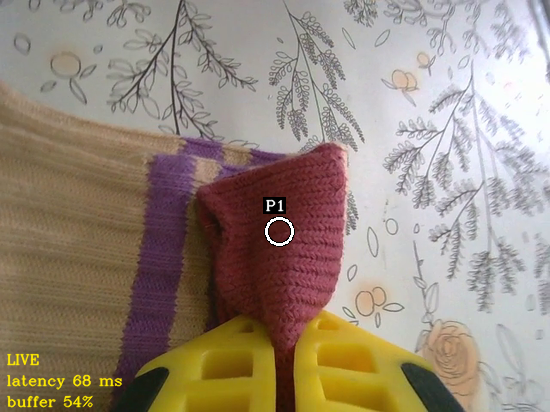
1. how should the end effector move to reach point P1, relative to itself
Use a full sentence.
In the tool frame, point P1 is offset from the fingertips by 0.1 cm left, 3.0 cm up and 0.3 cm forward.
